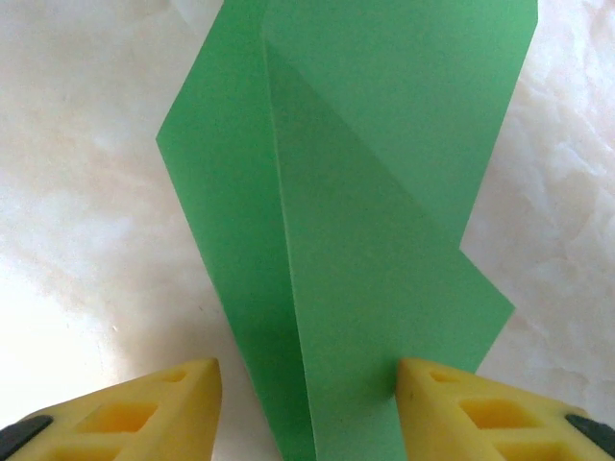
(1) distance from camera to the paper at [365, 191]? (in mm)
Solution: ~113 millimetres
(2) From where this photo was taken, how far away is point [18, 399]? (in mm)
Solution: ~94 millimetres
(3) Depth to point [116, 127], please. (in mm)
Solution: ~100 millimetres
